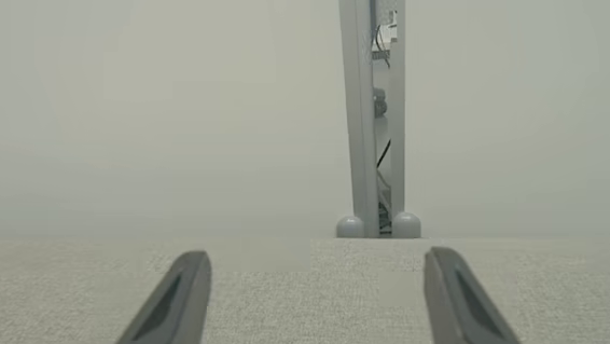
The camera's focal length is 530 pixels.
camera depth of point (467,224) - 722 mm.
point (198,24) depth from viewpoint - 667 mm.
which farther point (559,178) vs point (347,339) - Point (559,178).
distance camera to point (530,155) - 668 mm.
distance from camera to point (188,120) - 716 mm.
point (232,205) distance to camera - 756 mm.
